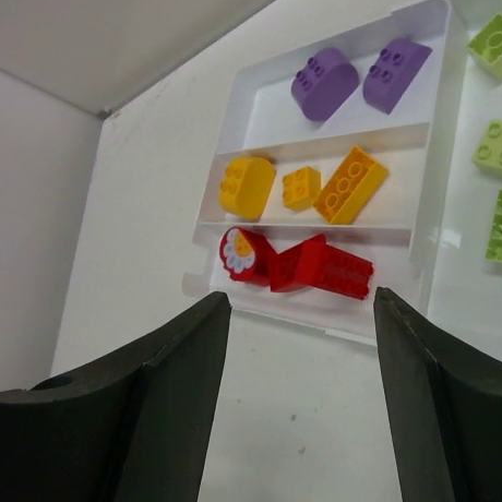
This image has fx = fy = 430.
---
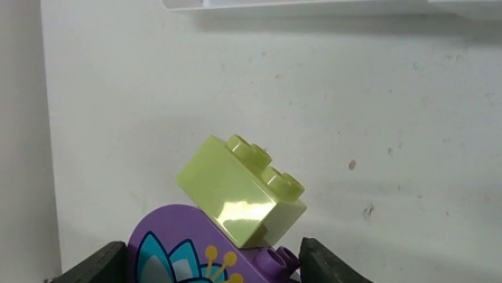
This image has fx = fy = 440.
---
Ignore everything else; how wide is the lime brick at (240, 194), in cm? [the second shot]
3.7 cm
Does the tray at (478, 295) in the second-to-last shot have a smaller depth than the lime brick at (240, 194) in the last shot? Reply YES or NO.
NO
